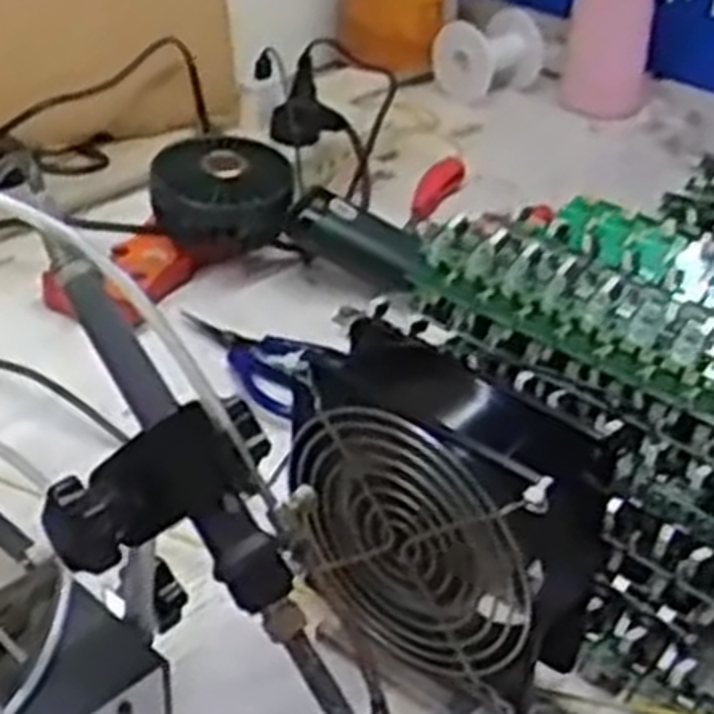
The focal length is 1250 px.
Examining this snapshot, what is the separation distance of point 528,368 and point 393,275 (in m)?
0.173

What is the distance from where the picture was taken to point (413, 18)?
3.397ft

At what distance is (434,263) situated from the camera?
64.1cm

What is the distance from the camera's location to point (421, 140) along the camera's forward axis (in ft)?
3.171

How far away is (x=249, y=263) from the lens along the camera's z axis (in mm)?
782

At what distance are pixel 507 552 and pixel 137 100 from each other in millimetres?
510

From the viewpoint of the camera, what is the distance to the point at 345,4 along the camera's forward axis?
100.4 centimetres

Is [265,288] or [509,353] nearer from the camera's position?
[509,353]

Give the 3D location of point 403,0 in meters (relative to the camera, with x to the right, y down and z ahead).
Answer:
(0.039, -0.296, 1.027)

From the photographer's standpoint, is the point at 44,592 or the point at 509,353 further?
the point at 509,353

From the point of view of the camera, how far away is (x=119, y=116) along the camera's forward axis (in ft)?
2.780

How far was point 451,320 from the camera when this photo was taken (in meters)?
0.625

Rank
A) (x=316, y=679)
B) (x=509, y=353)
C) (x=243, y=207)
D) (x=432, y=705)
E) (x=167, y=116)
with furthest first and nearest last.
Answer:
1. (x=167, y=116)
2. (x=243, y=207)
3. (x=509, y=353)
4. (x=432, y=705)
5. (x=316, y=679)

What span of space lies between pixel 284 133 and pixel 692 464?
0.418 meters

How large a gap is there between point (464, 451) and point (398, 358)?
56 millimetres

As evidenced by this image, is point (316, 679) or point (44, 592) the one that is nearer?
point (316, 679)

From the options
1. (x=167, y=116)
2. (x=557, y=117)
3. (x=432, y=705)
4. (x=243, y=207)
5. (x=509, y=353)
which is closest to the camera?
(x=432, y=705)

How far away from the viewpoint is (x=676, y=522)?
1.733ft

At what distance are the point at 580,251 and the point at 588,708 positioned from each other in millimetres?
234

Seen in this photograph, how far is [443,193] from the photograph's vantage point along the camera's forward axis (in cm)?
88.6

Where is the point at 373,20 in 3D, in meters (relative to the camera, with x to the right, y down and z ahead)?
(0.014, -0.277, 1.016)

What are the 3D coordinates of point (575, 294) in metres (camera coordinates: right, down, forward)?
(0.105, -0.030, 0.609)

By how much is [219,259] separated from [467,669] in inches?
13.72
